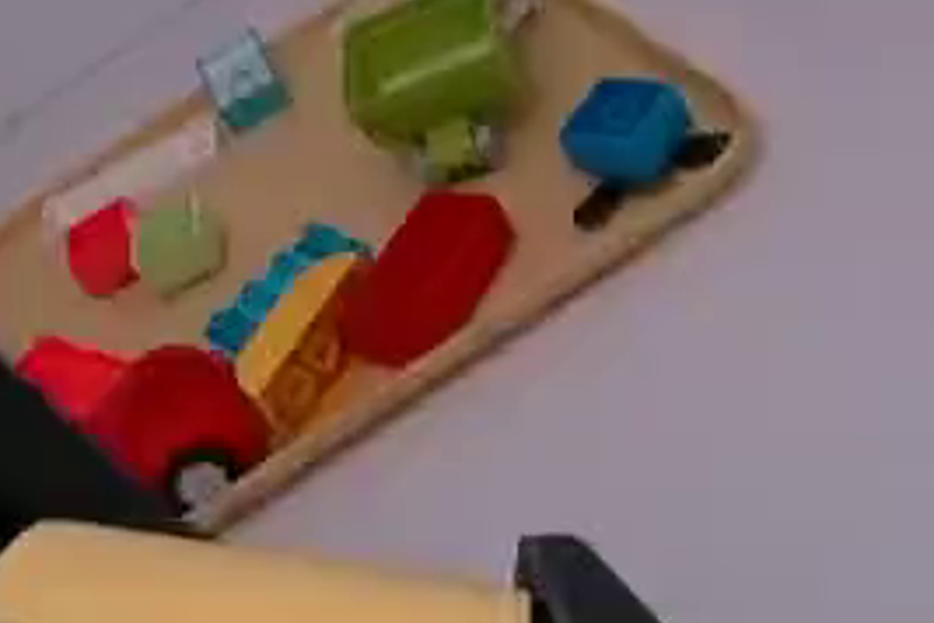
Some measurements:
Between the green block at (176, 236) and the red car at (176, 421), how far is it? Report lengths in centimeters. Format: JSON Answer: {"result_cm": 12.3}
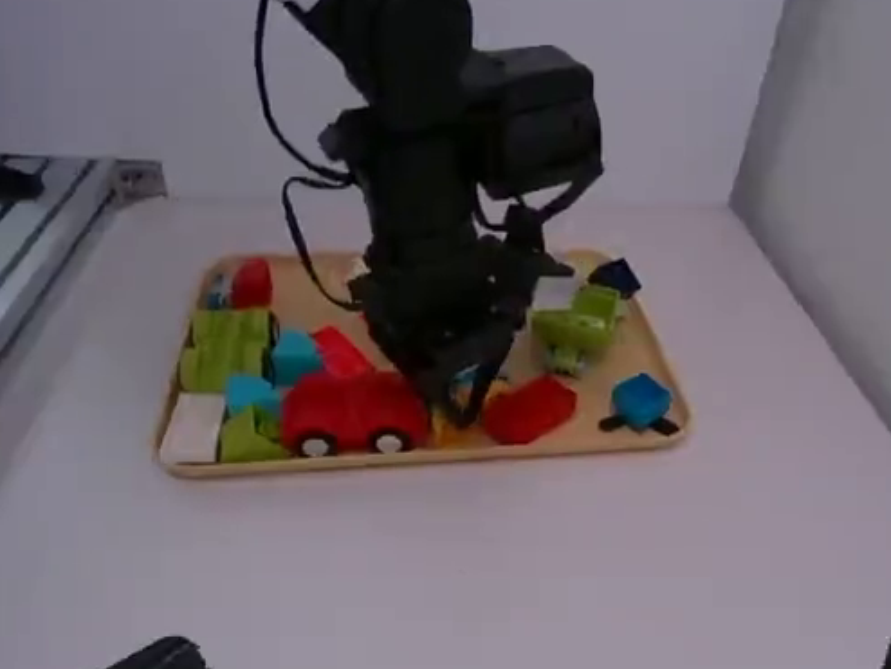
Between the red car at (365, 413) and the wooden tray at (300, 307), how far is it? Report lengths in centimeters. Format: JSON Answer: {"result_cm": 18.1}
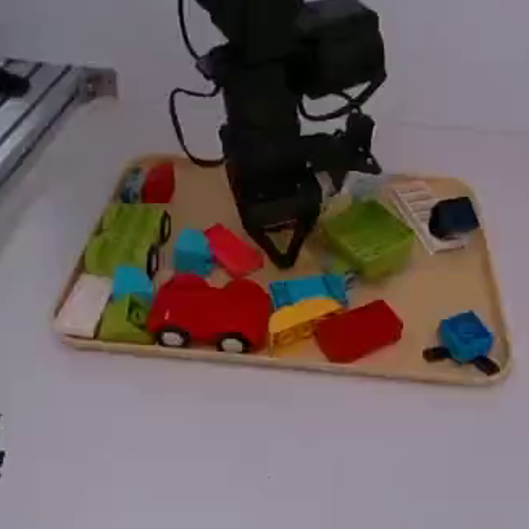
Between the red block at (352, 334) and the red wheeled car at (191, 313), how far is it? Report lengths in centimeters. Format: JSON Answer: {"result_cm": 12.9}
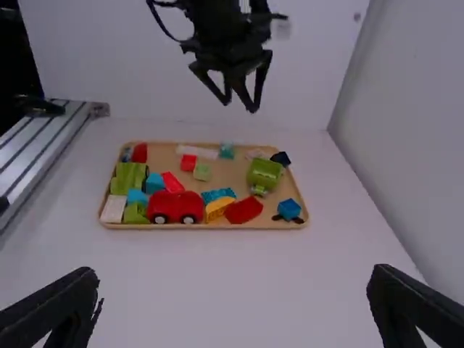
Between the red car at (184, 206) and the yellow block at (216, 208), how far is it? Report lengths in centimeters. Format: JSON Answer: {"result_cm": 5.4}
